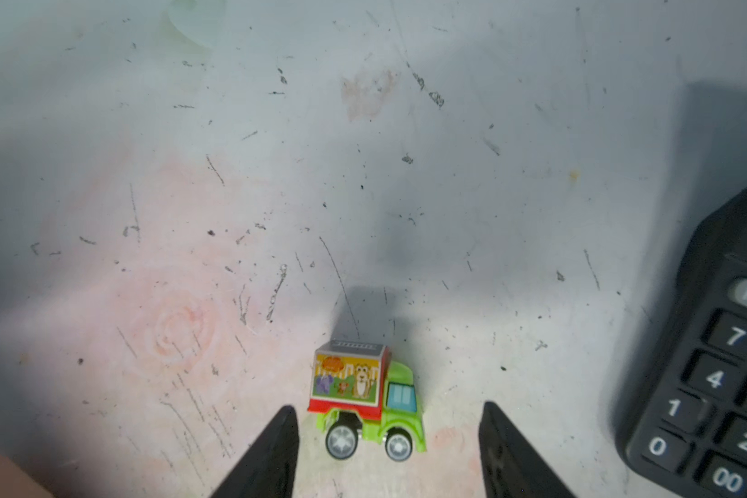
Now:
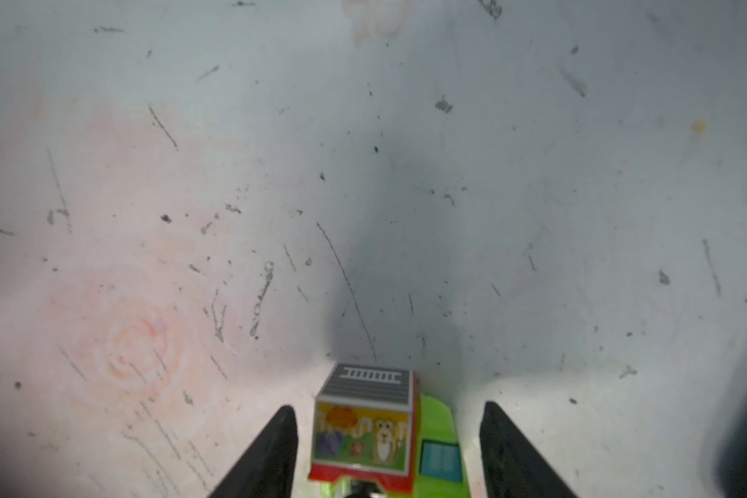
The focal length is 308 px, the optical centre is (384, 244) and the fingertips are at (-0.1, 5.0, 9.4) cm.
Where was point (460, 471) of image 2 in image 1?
[415, 404]
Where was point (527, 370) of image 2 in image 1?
[469, 345]
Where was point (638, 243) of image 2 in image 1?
[541, 252]
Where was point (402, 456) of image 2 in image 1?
[373, 392]
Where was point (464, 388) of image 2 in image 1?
[424, 359]
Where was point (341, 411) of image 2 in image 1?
[332, 360]
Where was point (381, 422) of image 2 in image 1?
[360, 367]
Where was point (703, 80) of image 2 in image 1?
[574, 146]
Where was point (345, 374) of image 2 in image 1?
[336, 344]
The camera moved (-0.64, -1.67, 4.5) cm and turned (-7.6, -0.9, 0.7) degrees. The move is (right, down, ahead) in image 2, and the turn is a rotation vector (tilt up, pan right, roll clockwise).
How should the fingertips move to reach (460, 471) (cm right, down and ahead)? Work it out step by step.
In image 1: (415, 404)
Lens distortion: small
Corrected for the turn = (415, 404) rotated by (7.6, 0.9, -0.7) degrees = (420, 355)
Parallax in y = 355 - 471 = -116 px
Pixels from centre = 355 - 244 = 111 px
Depth = (focal length * move down - pixels from centre * move ahead) / parallax = (308 * (-1.67) - 111 * 4.5) / (-116) = (-514.36 - 499.5) / (-116) = -1013.86 / (-116) = 8.7 cm
Right of the camera ≈ 2.1 cm
Down from the camera ≈ 6.0 cm
Offset = (right, down, depth) - fingertips = (2.1, 6.0, 8.7) - (-0.1, 5.0, 9.4) = (2.2, 1.0, -0.7) cm
Would the fingertips close on that exact spot? maybe
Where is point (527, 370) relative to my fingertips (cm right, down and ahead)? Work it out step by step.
In image 1: (469, 345)
Lens distortion: small
Corrected for the turn = (469, 345) rotated by (7.6, 0.9, -0.7) degrees = (472, 301)
Parallax in y = 301 - 370 = -69 px
Pixels from centre = 301 - 244 = 57 px
Depth = (focal length * move down - pixels from centre * move ahead) / parallax = (308 * (-1.67) - 57 * 4.5) / (-69) = (-514.36 - 256.5) / (-69) = -770.86 / (-69) = 11.2 cm
Right of the camera ≈ 5.2 cm
Down from the camera ≈ 4.3 cm
Offset = (right, down, depth) - fingertips = (5.2, 4.3, 11.2) - (-0.1, 5.0, 9.4) = (5.3, -0.7, 1.8) cm
Would the fingertips close on that exact spot? no
